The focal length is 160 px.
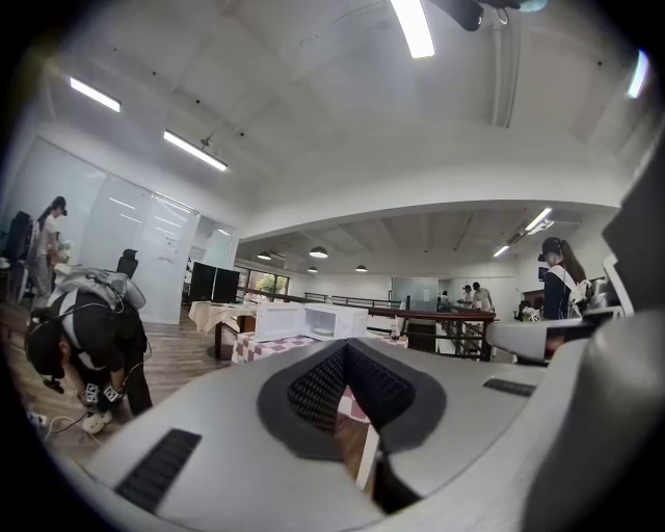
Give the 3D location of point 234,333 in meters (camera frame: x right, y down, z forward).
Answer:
(-2.442, 1.597, 3.016)

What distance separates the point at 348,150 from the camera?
231.4 cm

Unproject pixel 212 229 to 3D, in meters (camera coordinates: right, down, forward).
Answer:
(-2.994, -0.805, 3.015)

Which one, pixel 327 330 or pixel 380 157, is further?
pixel 380 157

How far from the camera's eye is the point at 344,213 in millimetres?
2064

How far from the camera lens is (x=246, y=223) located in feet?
11.685

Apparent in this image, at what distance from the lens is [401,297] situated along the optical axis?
5.813 m

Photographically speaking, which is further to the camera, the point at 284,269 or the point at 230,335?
the point at 284,269

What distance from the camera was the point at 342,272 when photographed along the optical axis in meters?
5.835

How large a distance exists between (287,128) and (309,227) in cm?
179.3

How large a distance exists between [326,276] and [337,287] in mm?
549

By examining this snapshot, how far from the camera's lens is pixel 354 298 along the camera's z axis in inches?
221.84

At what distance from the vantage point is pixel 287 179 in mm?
3044

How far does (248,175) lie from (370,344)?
4.342 meters

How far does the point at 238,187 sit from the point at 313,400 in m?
4.504

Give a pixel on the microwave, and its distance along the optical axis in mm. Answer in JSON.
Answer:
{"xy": [312, 320], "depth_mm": 1273}

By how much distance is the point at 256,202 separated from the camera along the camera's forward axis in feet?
11.808

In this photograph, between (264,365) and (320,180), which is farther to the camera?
(320,180)
